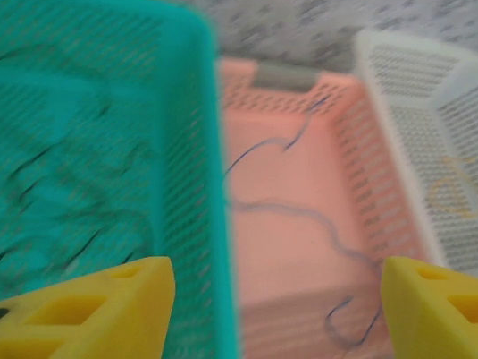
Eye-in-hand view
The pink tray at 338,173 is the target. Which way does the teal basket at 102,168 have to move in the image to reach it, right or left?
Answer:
right
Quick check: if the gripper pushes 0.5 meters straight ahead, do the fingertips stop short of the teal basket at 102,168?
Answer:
no
